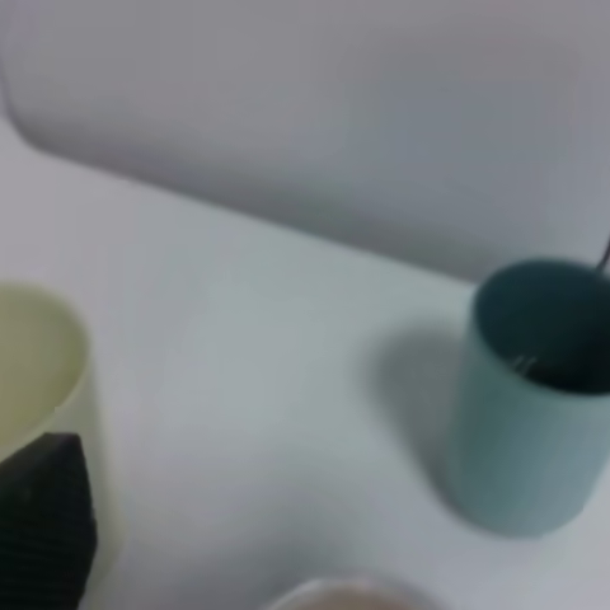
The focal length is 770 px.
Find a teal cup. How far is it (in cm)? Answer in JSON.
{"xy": [564, 343], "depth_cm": 33.5}
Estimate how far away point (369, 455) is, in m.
0.344
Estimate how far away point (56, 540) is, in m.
0.107
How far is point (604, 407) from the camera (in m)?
0.260
